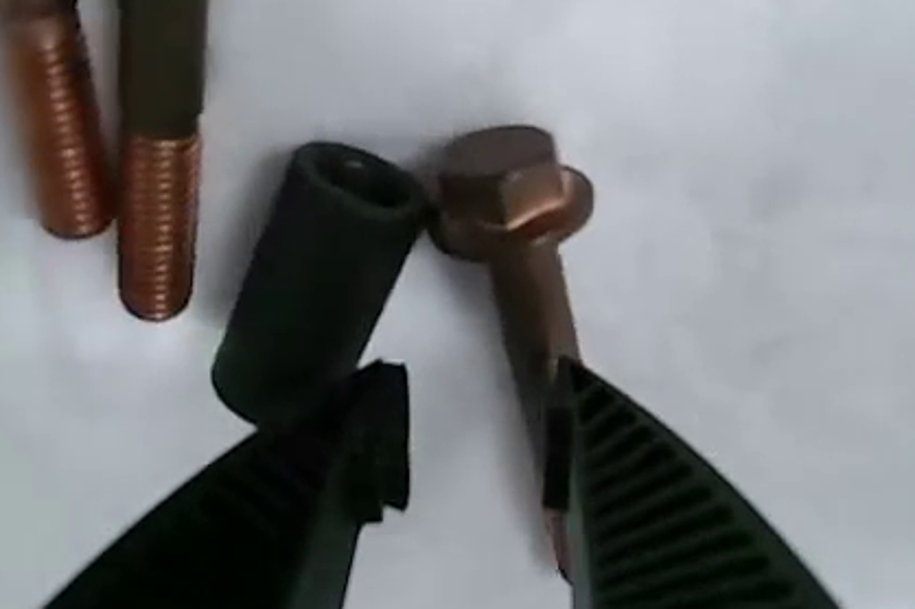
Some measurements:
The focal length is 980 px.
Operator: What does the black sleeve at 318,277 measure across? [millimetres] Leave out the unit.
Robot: 19
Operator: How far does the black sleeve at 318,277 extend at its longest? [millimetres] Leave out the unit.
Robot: 41
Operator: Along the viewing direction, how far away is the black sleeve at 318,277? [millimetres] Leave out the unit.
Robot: 125
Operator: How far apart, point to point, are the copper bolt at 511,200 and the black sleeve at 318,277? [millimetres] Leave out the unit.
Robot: 26
